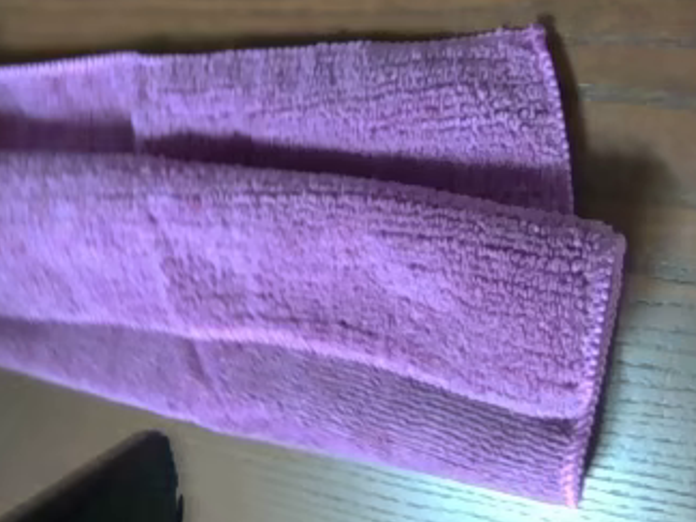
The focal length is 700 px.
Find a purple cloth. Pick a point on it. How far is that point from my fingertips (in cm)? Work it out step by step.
Where the fingertips would meet: pixel (432, 483), depth ≈ 9.5 cm
Purple cloth: pixel (256, 239), depth ≈ 20.8 cm
Ahead = object depth - fingertip depth = 20.8 - 9.5 = 11.3 cm
Right of the fingertips ≈ -5.3 cm
Down from the fingertips ≈ -3.1 cm
Total distance = √(ahead² + right² + down²) = √(11.3² + (-5.3)² + (-3.1)²) = 12.9 cm
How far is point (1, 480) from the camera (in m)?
0.338
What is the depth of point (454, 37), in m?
0.193
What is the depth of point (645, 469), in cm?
19.9
